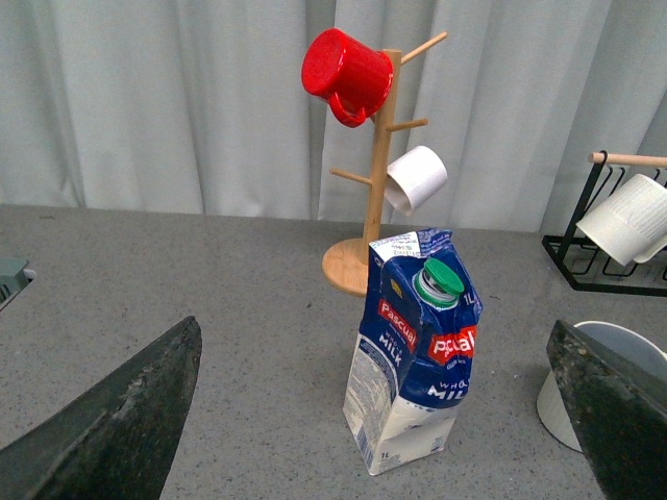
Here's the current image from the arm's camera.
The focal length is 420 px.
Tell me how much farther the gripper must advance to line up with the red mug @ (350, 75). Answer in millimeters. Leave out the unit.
350
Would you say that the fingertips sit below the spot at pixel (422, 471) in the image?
no
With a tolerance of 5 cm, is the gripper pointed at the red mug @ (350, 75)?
yes
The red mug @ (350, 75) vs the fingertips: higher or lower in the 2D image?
higher
